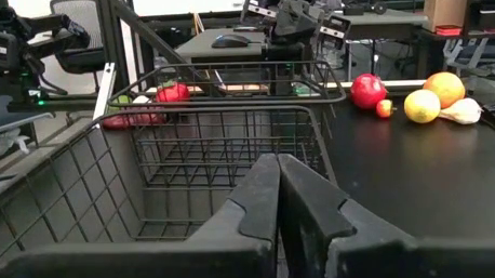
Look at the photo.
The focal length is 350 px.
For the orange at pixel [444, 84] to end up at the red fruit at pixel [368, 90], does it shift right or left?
Left.
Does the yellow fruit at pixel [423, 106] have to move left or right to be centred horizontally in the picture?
Left.
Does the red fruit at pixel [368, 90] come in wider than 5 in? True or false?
False.
